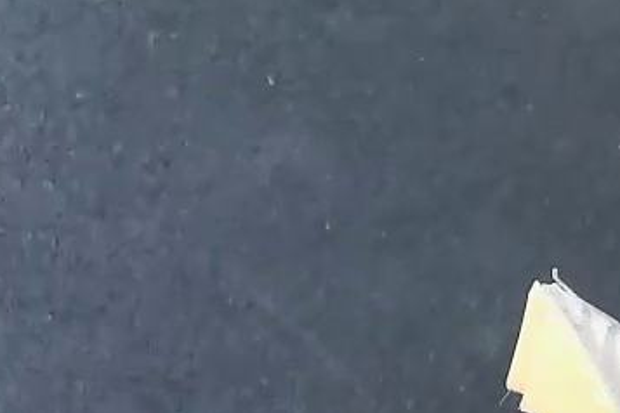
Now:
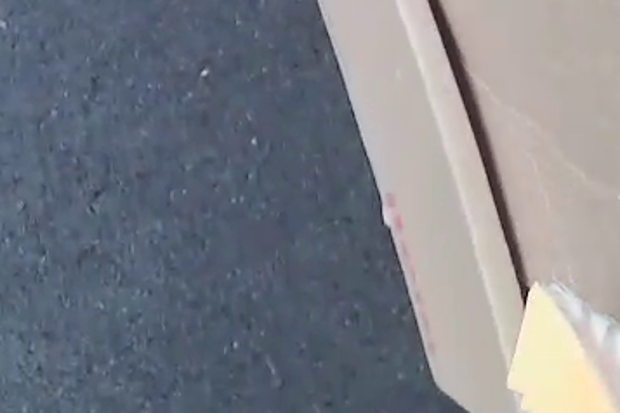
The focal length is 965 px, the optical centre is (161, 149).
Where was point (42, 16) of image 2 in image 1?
out of view
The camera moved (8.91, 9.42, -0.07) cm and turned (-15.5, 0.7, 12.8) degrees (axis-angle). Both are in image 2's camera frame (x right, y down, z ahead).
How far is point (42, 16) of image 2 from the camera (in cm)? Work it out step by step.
In image 1: out of view, so can't triangulate
Depth ≈ 25.4 cm
